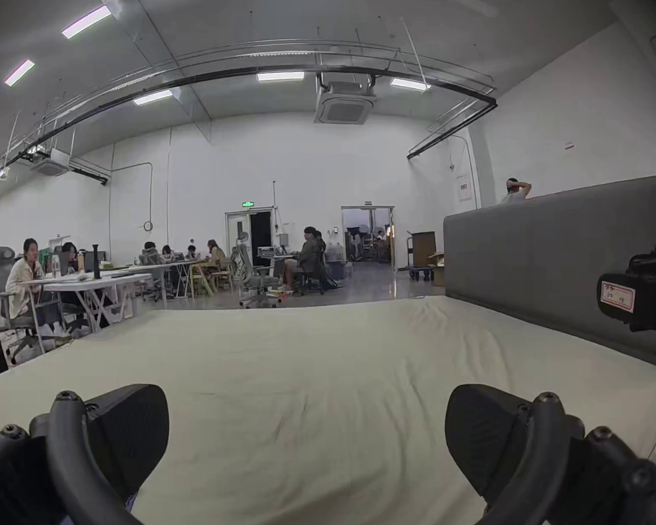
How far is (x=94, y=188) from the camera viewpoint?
5861mm

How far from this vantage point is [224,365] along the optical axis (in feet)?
2.196

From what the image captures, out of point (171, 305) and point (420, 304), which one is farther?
point (171, 305)

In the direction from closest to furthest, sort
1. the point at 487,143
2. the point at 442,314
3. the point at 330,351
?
the point at 330,351 < the point at 442,314 < the point at 487,143

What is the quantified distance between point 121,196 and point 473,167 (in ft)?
38.541

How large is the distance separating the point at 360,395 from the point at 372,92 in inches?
179.55

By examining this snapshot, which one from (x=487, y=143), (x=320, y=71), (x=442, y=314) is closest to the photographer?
(x=442, y=314)

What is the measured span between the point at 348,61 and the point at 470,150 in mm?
4888

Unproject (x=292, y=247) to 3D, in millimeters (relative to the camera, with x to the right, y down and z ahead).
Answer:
(-1066, -448, 7282)

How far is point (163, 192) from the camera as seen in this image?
6459 mm

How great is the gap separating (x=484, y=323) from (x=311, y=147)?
7511 millimetres

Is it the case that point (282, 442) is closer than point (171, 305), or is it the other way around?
point (282, 442)

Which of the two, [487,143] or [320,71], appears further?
[487,143]

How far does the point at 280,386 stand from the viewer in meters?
0.562

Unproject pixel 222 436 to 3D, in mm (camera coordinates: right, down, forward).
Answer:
(-189, 326, 356)

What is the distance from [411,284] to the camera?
208.71 inches

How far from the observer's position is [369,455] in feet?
1.052

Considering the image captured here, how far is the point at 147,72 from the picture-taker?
3322 mm

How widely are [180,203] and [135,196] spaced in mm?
1799

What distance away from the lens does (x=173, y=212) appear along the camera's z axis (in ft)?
21.523

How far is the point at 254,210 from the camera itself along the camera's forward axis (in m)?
7.008

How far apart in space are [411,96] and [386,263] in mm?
5415

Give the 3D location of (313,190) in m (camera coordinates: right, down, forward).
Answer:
(-0.426, -2.202, 7.314)
